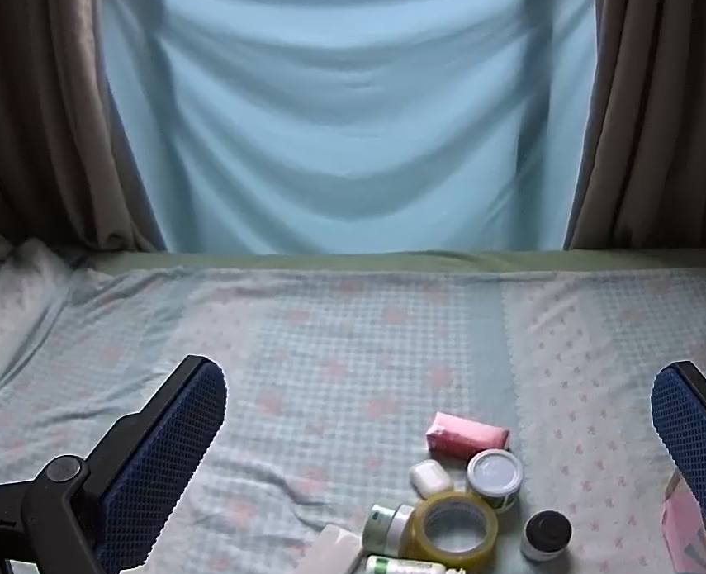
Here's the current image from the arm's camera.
If you measured from the camera, how much farther would the point at column 247, row 206 be than the point at column 38, row 428? Reply in plain English.
Around 57.4cm, I think.
I want to know how far the point at column 128, row 223 is from the camera. Reply in plain English.
116.9cm from the camera.
How far does the point at column 561, row 54 sit from the point at column 247, row 206? Reply in plain English.
Around 86.1cm.
The point at column 101, row 40 — depth? Reply in plain English.
The point at column 101, row 40 sits about 95.4cm away.
The point at column 70, row 146 is how far from the camera? Reply in plain English.
About 103.8cm from the camera.
